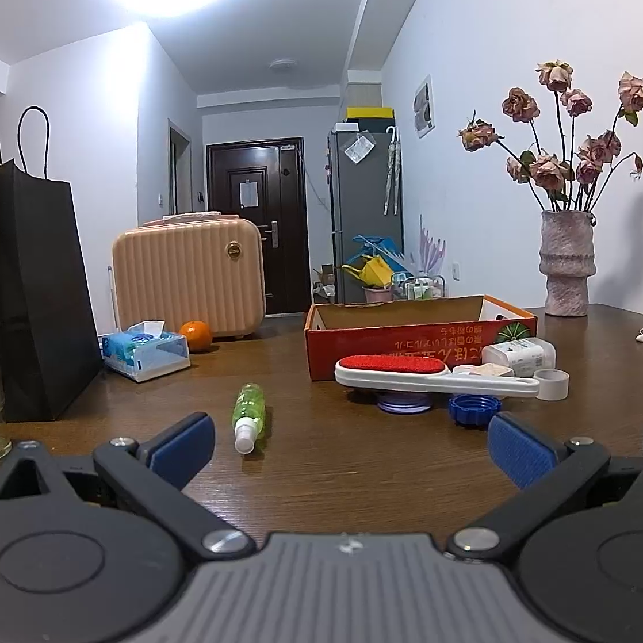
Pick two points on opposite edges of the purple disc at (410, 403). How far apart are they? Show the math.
Actual size: about 6.1 cm
Edges: (376, 403), (431, 404)
Size in pixels = sqrt((431 - 376)^2 + (404 - 403)^2) = 55 px
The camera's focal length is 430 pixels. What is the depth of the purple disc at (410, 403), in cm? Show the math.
Distance from the camera = focal length * actual size / size in pixels = 430 * 6.1 / 55 = 47.7 cm
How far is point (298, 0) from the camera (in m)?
2.53
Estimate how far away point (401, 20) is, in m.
2.65
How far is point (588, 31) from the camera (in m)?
0.87
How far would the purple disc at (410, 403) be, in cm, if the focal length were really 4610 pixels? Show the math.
Distance from the camera = focal length * actual size / size in pixels = 4610 * 6.1 / 55 = 511.3 cm
